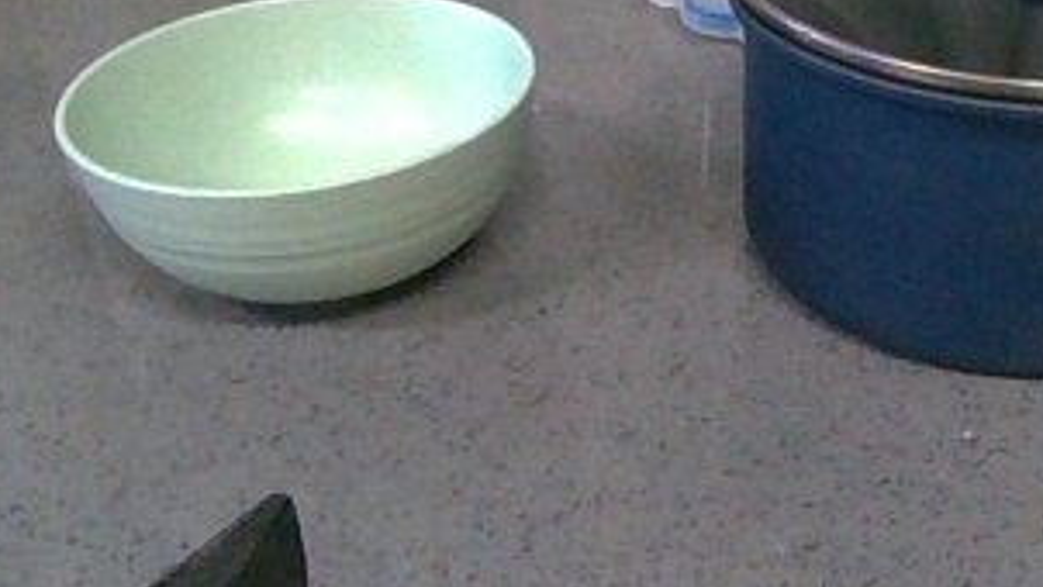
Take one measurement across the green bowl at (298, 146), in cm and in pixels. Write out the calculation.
True span ≈ 11.7 cm
Edge pixels: (76, 177), (522, 122)
Span in the image = √((522 − 76)² + (177 − 122)²) = 449 px
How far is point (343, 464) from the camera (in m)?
0.341
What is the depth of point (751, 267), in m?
0.416
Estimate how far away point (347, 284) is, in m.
0.374
